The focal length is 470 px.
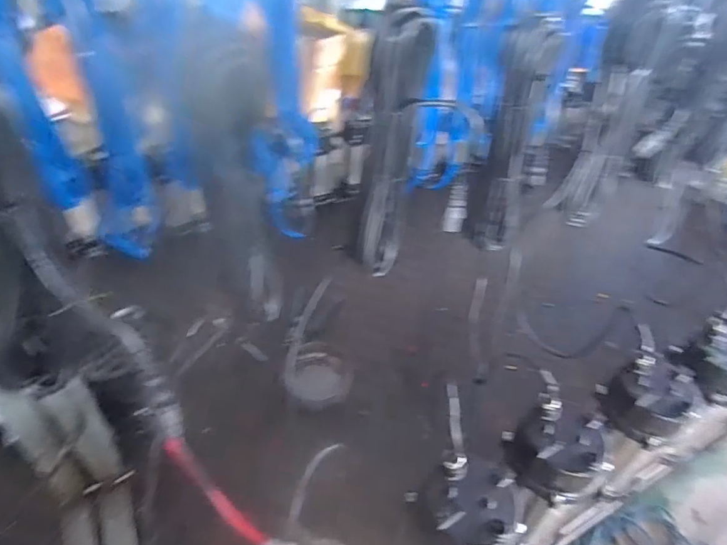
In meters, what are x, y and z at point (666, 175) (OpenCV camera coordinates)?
(0.672, -0.214, 1.024)

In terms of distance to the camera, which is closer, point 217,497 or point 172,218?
point 217,497

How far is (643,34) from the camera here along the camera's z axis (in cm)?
63.8

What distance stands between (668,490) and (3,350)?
2072 mm

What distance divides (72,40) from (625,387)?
0.944 meters

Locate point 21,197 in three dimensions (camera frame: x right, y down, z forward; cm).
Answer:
(-28.7, -6.3, 40.5)

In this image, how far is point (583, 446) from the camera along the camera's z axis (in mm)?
602

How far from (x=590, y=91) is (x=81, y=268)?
1.135 meters

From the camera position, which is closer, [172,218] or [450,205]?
[450,205]

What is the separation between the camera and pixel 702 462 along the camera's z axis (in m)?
1.762

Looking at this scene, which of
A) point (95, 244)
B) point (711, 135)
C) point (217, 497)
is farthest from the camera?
point (95, 244)

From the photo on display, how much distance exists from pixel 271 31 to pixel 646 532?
1.808 meters

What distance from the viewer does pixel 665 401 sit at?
0.673 meters

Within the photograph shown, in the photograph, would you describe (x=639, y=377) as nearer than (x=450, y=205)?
No

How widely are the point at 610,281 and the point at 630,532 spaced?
3.027 ft

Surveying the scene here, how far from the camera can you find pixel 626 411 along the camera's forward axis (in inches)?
27.37

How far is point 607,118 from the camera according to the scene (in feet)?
2.351

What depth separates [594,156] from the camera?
2.470 ft

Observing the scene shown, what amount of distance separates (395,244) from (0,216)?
0.452m

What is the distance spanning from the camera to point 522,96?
0.608m

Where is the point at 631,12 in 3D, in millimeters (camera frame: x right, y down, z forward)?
(370, -359, 636)

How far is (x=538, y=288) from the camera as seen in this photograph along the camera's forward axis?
4.490 feet

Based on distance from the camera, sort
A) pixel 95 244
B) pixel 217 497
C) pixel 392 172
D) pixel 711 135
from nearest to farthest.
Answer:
pixel 217 497 → pixel 392 172 → pixel 711 135 → pixel 95 244
